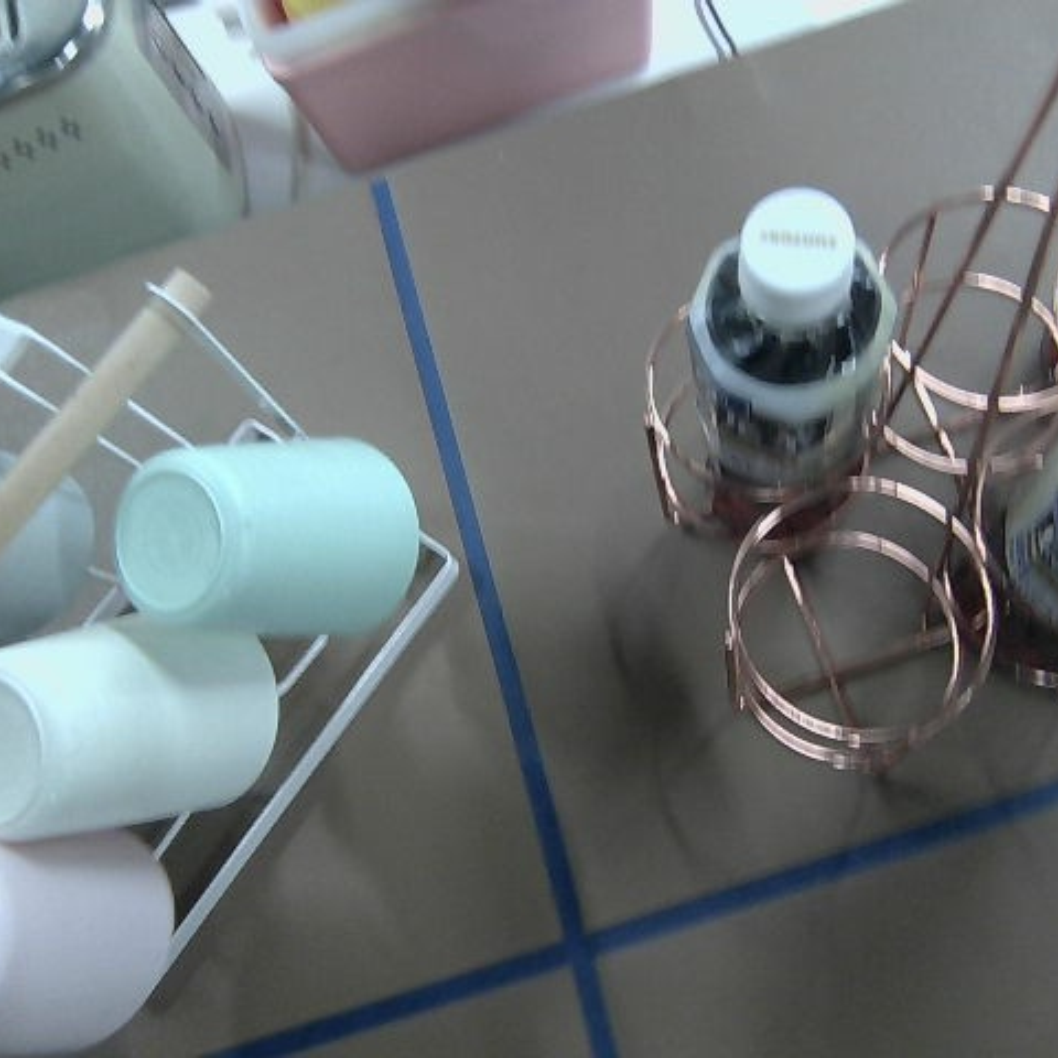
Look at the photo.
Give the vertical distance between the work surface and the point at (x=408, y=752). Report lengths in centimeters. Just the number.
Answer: 0.0
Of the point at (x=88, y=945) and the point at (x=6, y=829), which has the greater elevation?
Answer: point at (x=6, y=829)
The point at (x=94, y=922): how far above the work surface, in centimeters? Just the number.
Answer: 12.0
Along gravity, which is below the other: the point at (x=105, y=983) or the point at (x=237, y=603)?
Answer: point at (x=105, y=983)
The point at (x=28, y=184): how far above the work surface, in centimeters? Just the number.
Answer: 2.9
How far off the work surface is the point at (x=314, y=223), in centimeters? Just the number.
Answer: 0.0
